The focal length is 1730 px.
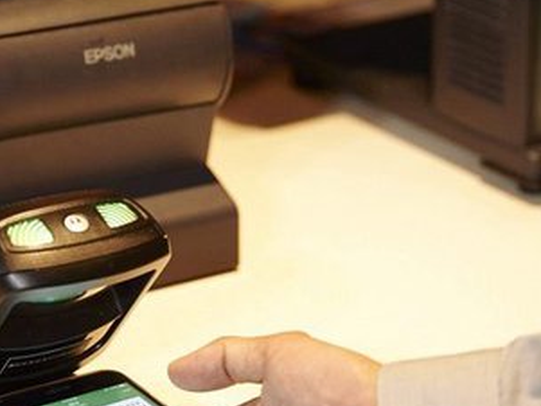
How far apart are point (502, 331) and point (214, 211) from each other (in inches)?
8.2

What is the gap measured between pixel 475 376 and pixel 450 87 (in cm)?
56

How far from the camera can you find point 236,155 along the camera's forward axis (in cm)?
138

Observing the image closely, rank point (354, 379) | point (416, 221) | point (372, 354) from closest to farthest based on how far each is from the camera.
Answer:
point (354, 379) < point (372, 354) < point (416, 221)

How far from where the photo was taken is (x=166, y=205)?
45.8 inches

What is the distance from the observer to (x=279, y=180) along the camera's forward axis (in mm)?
1348

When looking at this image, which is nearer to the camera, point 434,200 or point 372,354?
point 372,354

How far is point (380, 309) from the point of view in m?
1.15

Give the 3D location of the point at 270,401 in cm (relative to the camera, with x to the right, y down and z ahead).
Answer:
(0, 11, 94)

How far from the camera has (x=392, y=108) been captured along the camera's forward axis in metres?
1.45

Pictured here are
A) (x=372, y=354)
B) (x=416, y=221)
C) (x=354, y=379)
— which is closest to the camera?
(x=354, y=379)

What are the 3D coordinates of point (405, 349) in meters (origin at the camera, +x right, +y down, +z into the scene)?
(0.09, 0.09, 1.10)

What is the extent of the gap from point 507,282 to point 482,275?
0.06ft

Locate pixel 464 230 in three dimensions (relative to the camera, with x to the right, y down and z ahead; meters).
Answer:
(0.14, 0.02, 1.28)

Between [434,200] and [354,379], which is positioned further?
[434,200]

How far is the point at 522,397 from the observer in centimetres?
86

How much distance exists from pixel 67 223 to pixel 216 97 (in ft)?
0.83

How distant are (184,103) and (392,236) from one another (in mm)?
202

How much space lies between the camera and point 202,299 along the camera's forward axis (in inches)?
45.6

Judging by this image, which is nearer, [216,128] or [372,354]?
[372,354]

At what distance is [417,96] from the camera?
56.1 inches

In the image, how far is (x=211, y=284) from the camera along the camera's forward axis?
1181mm

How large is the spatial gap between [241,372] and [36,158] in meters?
0.23
